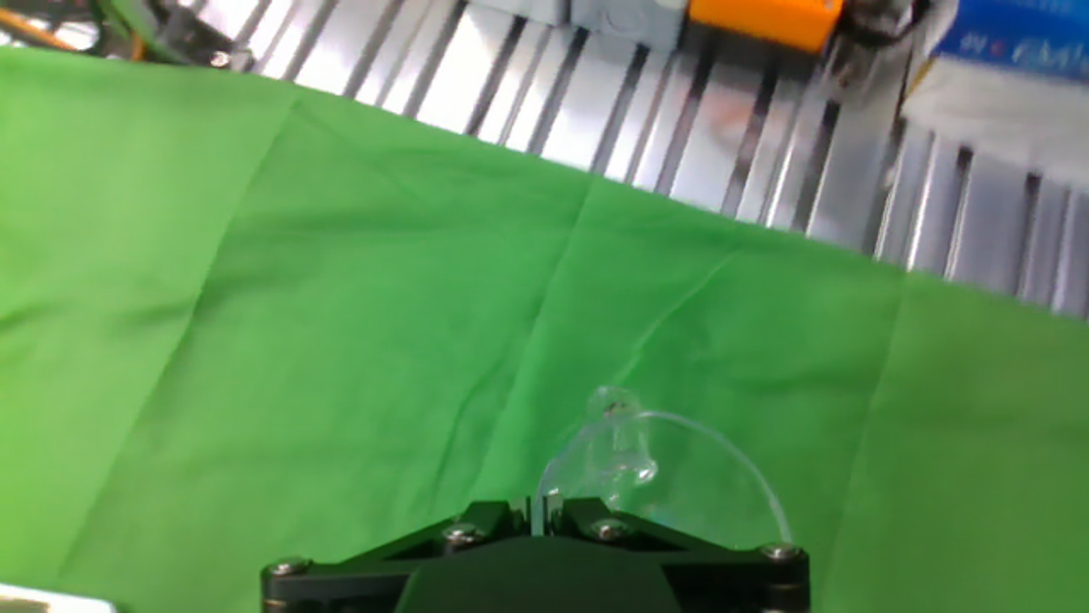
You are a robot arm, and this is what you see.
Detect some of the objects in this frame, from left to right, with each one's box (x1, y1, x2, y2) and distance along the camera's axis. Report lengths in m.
1. green cloth: [0, 49, 1089, 613]; 0.421 m
2. clear plastic lid: [538, 387, 793, 550]; 0.392 m

